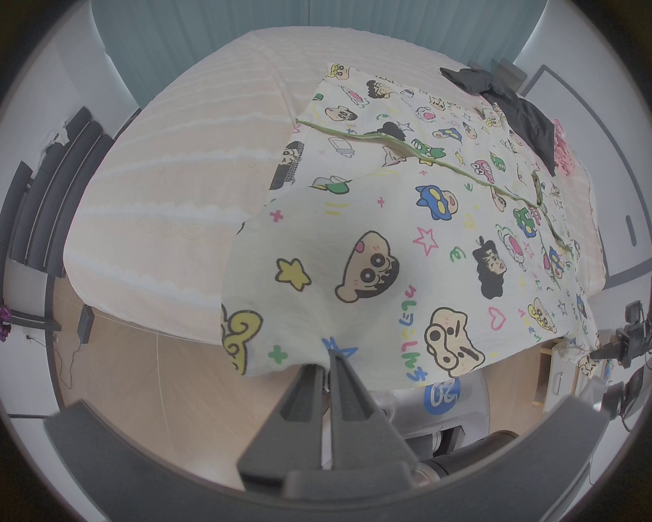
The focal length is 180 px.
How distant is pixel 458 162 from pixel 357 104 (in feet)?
0.54

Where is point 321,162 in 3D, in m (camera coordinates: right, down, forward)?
(-0.004, -0.090, 0.149)

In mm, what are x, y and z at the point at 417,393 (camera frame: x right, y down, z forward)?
(175, 253, 263)

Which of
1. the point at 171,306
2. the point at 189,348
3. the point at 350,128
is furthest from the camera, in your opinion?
the point at 189,348

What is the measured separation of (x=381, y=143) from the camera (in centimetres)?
16.5

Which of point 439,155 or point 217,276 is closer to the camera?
point 217,276

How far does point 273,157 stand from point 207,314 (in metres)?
0.17

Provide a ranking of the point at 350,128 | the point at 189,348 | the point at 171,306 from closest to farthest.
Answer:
the point at 171,306 → the point at 350,128 → the point at 189,348

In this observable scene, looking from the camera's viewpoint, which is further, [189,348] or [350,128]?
[189,348]

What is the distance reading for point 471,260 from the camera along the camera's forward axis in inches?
5.20

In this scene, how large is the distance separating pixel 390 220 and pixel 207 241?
0.16m

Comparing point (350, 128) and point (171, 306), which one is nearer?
point (171, 306)

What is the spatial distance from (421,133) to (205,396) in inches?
34.14

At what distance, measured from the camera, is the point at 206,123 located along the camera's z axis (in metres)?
0.18

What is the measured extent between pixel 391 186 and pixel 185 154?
0.802ft

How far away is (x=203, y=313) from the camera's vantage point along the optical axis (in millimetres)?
136

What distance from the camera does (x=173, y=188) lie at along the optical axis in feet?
0.49

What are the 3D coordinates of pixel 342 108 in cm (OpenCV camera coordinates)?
(2.4, -21.1, 19.5)

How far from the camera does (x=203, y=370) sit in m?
0.45

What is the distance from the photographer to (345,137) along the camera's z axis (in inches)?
6.35

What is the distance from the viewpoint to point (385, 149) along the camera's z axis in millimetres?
166

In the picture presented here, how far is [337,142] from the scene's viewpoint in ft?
0.52

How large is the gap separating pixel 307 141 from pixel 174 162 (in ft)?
0.57
